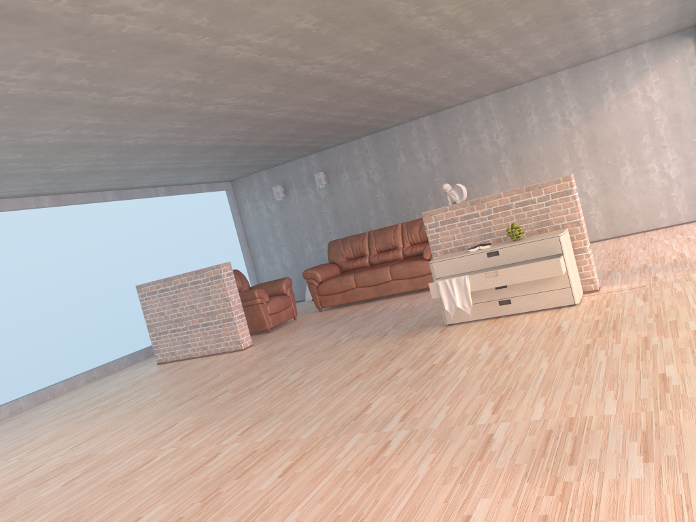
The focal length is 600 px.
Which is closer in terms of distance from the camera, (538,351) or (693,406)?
(693,406)

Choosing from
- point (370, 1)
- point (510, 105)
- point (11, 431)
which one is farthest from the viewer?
point (510, 105)

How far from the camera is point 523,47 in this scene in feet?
20.8

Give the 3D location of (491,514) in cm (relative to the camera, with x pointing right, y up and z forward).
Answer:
(50, -89, 211)

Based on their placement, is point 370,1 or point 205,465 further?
point 370,1

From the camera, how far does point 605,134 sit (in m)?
8.37

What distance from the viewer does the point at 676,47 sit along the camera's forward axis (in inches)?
309

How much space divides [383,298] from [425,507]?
6249 millimetres

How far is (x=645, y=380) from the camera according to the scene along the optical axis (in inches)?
117

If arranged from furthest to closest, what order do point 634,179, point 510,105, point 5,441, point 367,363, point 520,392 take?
1. point 510,105
2. point 634,179
3. point 5,441
4. point 367,363
5. point 520,392

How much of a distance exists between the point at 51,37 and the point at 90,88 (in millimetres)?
972

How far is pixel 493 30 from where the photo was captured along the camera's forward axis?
5389 mm

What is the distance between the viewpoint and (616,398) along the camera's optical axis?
2.85 m

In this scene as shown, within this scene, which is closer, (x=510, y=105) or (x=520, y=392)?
(x=520, y=392)

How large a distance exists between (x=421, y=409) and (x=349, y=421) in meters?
0.43

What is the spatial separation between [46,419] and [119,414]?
3.95ft

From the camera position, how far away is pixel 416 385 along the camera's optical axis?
3.91 metres

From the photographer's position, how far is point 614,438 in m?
2.45

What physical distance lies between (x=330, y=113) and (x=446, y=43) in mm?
2143

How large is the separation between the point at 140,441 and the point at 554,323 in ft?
10.4

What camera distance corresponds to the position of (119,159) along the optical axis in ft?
22.1

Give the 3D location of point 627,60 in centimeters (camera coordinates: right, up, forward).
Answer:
(377, 270, 812)

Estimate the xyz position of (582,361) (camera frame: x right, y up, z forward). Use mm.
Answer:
(1366, -587, 3507)
